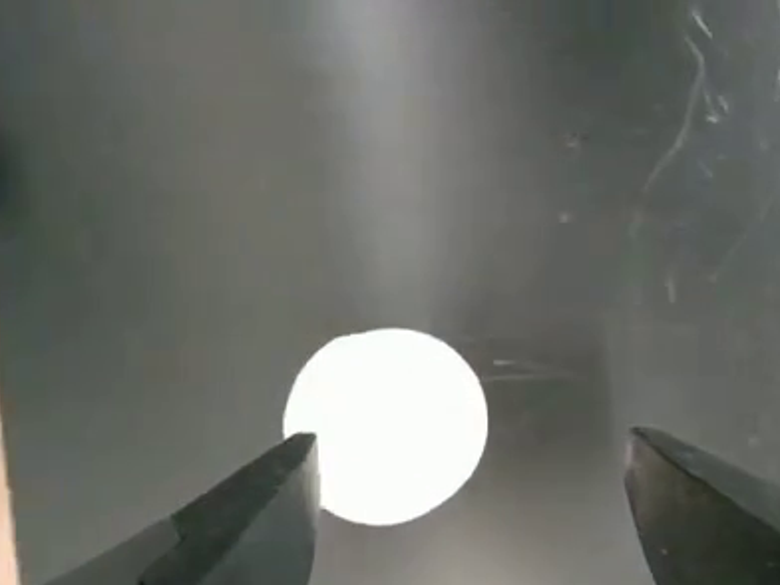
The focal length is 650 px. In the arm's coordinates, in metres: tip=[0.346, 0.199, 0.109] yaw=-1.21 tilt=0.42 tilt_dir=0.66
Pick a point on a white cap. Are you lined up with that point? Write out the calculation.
White cap: pixel (387, 426)
Where the gripper would land: (502, 422)
Error right in the image ≈ -0.025 m
Error up in the image ≈ 0.003 m
Image right, in the arm's axes = (cos(yaw), sin(yaw)) = (cos(-1.21), sin(-1.21)) = (0.353, -0.936)
Image up, in the arm's axes = (-sin(yaw), cos(yaw)) = (0.936, 0.353)
Move = error right · image right + error up · image up = -0.025 · (0.353, -0.936) + 0.003 · (0.936, 0.353) = (-0.006, 0.024) m
New position = tip + move = (0.346, 0.199) + (-0.006, 0.024) = (0.340, 0.223) m
Length of the move = √((-0.006)² + 0.024²) = 0.025 m
Lined up (within 0.02 m)? 0.025 ≥ 0.02, so no
